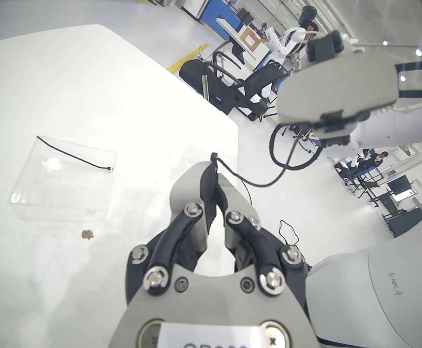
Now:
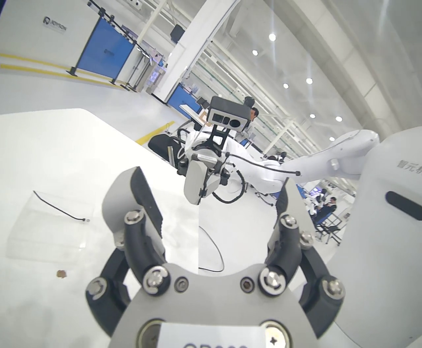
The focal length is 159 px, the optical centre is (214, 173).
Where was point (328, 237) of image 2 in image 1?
[363, 191]
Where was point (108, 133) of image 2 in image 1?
[129, 56]
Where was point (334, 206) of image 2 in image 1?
[380, 161]
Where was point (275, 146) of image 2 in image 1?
hidden
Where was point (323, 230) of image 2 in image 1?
[359, 184]
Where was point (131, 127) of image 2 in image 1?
[159, 51]
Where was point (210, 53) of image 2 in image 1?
out of view
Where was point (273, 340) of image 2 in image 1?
on the gripper
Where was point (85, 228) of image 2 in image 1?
[109, 179]
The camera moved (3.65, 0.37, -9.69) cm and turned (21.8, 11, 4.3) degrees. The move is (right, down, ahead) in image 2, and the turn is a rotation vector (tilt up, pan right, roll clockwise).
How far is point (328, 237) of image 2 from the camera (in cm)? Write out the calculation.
Match in image 1: (363, 191)
Lens distortion: too large to triangulate
Depth ≈ 481.5 cm
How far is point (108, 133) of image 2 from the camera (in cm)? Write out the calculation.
Match in image 1: (129, 56)
Lens distortion: too large to triangulate
Depth ≈ 59.9 cm
